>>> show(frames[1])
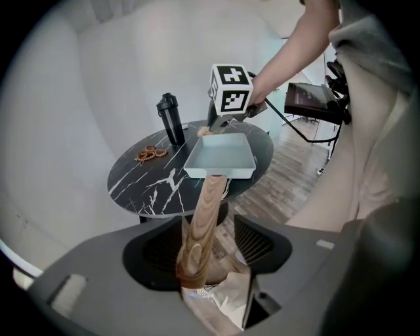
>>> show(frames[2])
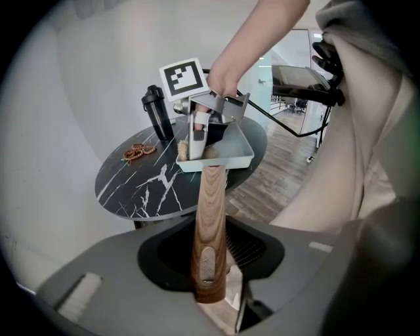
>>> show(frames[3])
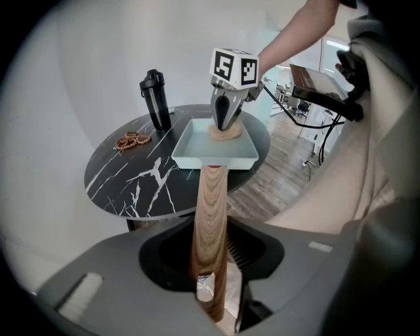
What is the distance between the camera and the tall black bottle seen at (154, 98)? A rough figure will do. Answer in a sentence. The camera depth at the tall black bottle seen at (154, 98) is 0.27 m.
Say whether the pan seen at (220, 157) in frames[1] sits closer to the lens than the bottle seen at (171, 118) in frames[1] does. Yes.
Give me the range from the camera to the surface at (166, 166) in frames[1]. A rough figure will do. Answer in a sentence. Relative to the camera, the surface at (166, 166) in frames[1] sits at a depth of 0.30 m.
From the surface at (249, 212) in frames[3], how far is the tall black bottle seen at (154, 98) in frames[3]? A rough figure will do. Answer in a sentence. In the real scene, the surface at (249, 212) in frames[3] and the tall black bottle seen at (154, 98) in frames[3] are separated by 0.99 m, point to point.
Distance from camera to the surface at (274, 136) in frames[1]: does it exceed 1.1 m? Yes.
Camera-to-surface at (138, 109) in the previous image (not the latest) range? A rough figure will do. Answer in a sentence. The surface at (138, 109) in the previous image (not the latest) sits 0.69 m from the camera.
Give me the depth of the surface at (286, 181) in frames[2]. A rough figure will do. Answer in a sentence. Measured from the camera, the surface at (286, 181) in frames[2] is 0.96 m away.
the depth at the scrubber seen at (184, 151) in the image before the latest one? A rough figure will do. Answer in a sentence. The camera sees the scrubber seen at (184, 151) in the image before the latest one at a depth of 0.21 m.
